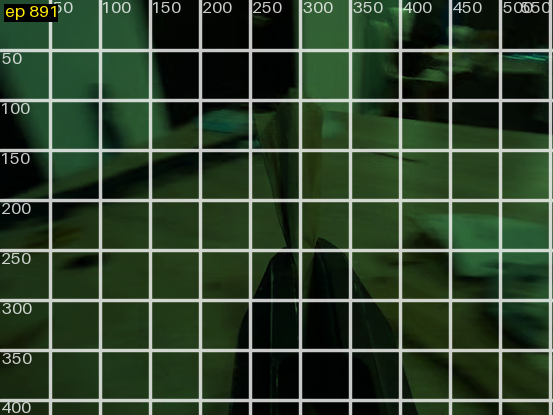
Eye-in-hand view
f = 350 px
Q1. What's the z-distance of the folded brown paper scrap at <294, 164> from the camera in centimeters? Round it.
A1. Approx. 11 centimetres

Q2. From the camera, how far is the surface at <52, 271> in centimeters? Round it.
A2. Approx. 31 centimetres

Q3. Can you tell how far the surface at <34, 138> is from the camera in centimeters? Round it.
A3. Approx. 77 centimetres

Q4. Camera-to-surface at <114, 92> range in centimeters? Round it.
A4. Approx. 87 centimetres

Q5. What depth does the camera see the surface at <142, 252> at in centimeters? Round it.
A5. Approx. 32 centimetres

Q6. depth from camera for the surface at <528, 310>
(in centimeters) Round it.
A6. Approx. 21 centimetres

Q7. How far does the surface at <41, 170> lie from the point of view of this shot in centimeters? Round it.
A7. Approx. 79 centimetres

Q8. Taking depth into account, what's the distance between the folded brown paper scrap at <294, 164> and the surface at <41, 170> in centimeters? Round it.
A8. Approx. 86 centimetres

